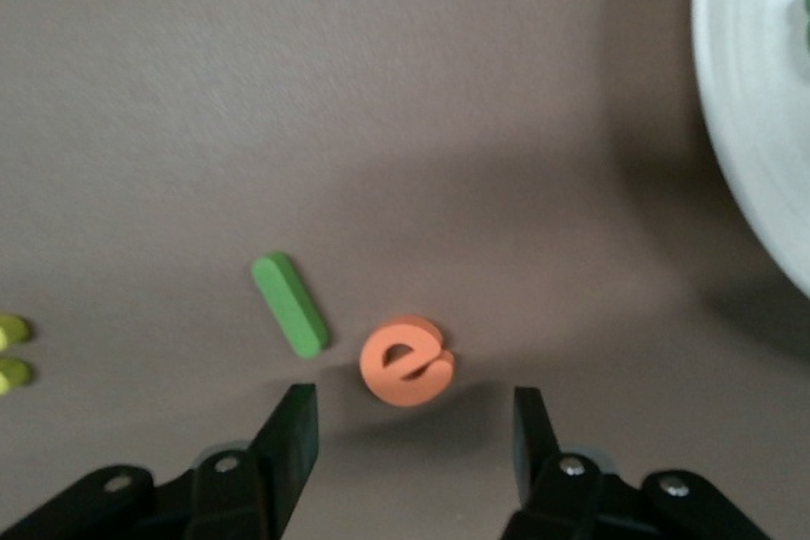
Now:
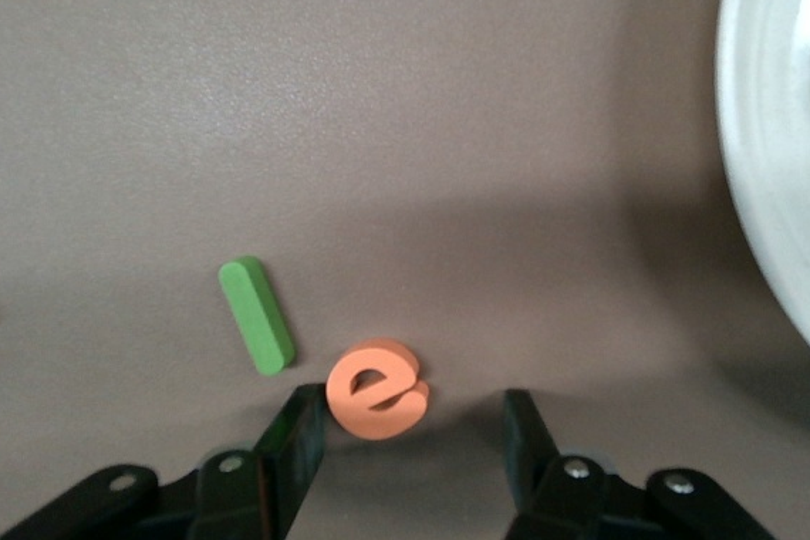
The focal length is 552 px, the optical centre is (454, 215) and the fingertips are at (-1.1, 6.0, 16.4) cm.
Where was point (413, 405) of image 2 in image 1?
[440, 372]
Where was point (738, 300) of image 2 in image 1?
[725, 237]
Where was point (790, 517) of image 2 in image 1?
[793, 442]
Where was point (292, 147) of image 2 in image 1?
[304, 147]
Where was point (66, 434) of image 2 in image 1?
[129, 425]
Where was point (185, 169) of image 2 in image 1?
[209, 177]
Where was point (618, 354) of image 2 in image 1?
[621, 306]
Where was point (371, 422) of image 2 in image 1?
[403, 391]
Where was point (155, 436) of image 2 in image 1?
[210, 422]
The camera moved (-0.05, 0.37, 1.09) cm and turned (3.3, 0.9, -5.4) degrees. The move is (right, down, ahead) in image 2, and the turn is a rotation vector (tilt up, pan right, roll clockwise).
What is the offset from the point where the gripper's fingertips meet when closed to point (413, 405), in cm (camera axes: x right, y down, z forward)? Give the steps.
In image 1: (440, 372)
Lens distortion: small
Corrected for the turn = (440, 372) rotated by (-3.3, -0.9, 5.4) degrees = (414, 405)
Parallax in x = 414 − 413 = 1 px, too small to triangulate
Depth by eye ≈ 14.7 cm
Right of the camera = (x − centre x) × depth / focal length = (413 − 454) × 14.7 / 552 = -1.1 cm
Down from the camera = (y − centre y) × depth / focal length = (405 − 215) × 14.7 / 552 = 5.1 cm
From the fingertips = (right, down, depth) − fingertips = (-1.1, 5.1, 14.7) − (-1.1, 6.0, 16.4) = (0.0, -0.9, -1.7) cm
Between the fingers? maybe
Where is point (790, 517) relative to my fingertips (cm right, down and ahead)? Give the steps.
In image 1: (793, 442)
Lens distortion: small
Corrected for the turn = (793, 442) rotated by (-3.3, -0.9, 5.4) degrees = (766, 509)
Parallax in x = 766 − 790 = -24 px
Pixels from centre = 766 − 454 = 312 px
Depth = (focal length × move right − pixels from centre × move ahead) / parallax = (552 × (-0.05) − 312 × 1.09) / (-24) = (-27.6 − 340.08) / (-24) = -367.68 / (-24) = 15.3 cm
Right of the camera ≈ 9.5 cm
Down from the camera ≈ 8.5 cm
From the fingertips = (right, down, depth) − fingertips = (9.5, 8.5, 15.3) − (-1.1, 6.0, 16.4) = (10.6, 2.5, -1.1) cm
Between the fingers? no
